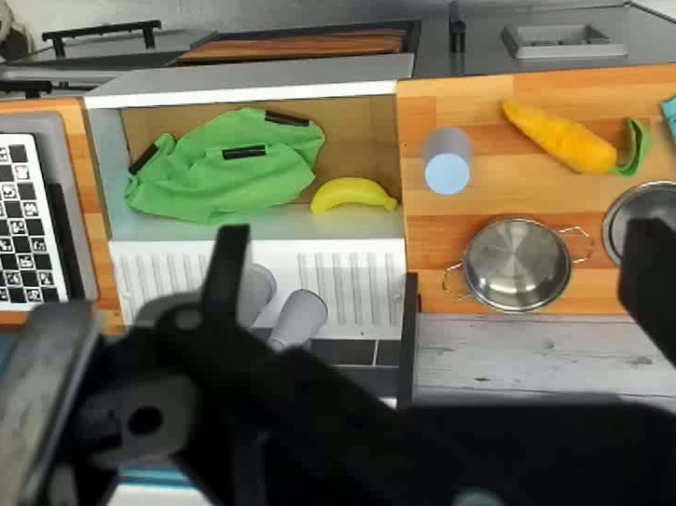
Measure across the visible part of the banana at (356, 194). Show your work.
True span: about 8.7 cm
Opposite edges: (313, 196), (388, 193)
Span in the image = sqrt((388 - 313)^2 + (196 - 193)^2) = 75 px
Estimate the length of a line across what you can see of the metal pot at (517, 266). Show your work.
True span: about 9.5 cm
Opposite edges: (510, 312), (524, 219)
Span in the image = sqrt((524 - 510)^2 + (312 - 219)^2) = 94 px
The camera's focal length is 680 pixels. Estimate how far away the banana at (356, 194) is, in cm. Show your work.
Depth = focal length * true span / span in the image = 680 * 8.7 / 75 = 78.9 cm
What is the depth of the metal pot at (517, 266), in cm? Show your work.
Depth = focal length * true span / span in the image = 680 * 9.5 / 94 = 68.7 cm
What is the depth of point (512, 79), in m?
0.622
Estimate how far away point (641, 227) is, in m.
0.153
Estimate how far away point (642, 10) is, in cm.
98.9
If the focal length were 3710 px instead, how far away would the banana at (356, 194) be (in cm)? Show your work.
Depth = focal length * true span / span in the image = 3710 * 8.7 / 75 = 430.4 cm
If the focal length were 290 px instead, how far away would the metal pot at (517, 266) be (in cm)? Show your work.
Depth = focal length * true span / span in the image = 290 * 9.5 / 94 = 29.3 cm
